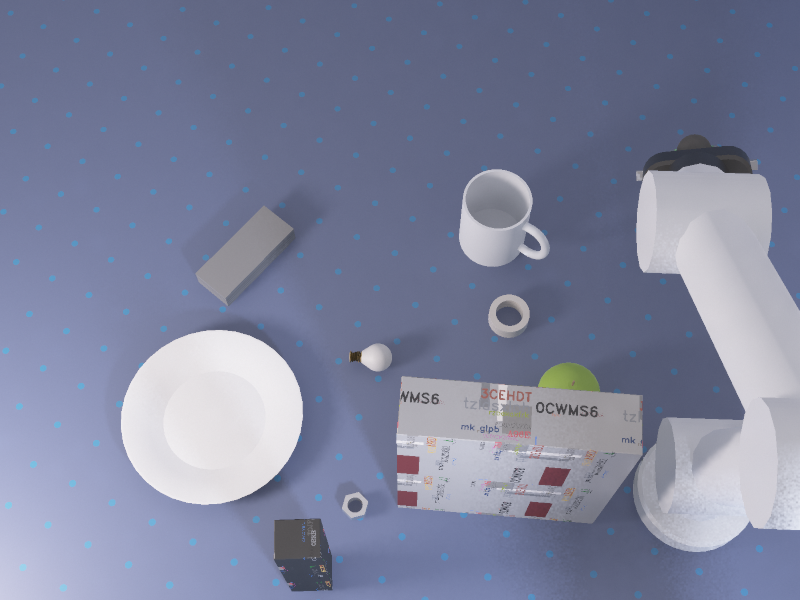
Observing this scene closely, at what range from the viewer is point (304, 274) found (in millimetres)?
1375

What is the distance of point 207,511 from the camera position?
4.145 ft

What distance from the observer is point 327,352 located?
4.383ft

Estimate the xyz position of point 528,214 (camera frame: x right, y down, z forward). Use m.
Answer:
(0.145, -0.097, 1.297)

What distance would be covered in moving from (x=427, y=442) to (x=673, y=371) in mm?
427

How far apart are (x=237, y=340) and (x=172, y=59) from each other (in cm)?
41.4

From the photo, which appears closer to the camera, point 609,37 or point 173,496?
point 173,496

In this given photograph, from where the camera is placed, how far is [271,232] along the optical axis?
1368 mm

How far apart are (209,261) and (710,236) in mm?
599

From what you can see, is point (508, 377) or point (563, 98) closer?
point (508, 377)

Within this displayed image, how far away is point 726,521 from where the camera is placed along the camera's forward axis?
1223mm

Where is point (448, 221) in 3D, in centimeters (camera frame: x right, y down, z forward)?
(5.9, -9.6, 140.2)

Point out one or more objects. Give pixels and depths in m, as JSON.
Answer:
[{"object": "bulb", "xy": [373, 357], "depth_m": 1.301}, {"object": "block", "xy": [245, 255], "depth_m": 1.356}]

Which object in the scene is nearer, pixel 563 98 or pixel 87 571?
pixel 87 571

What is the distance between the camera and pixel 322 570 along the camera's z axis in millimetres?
1115

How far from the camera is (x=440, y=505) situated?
123.8 centimetres

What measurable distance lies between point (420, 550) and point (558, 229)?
424 millimetres

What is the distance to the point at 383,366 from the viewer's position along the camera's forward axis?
1.305 metres
